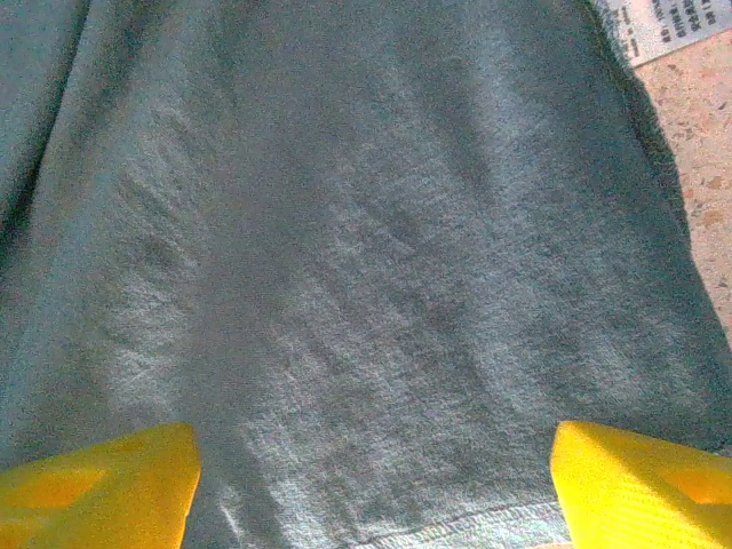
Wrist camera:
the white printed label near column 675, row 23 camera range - 109 millimeters
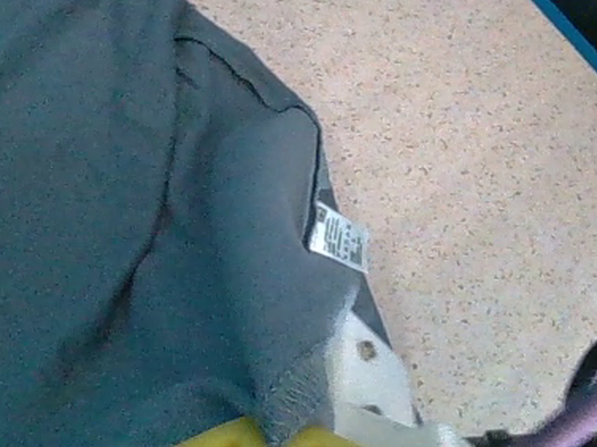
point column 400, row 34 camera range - 483 millimeters
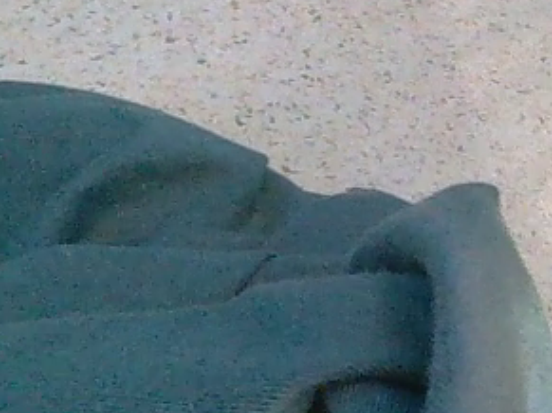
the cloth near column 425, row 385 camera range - 86 millimeters
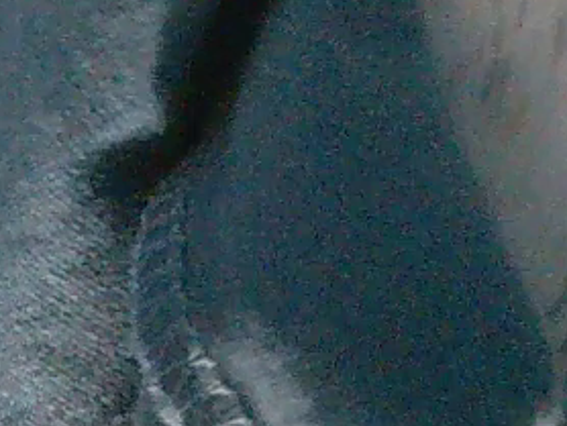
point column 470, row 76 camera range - 86 millimeters
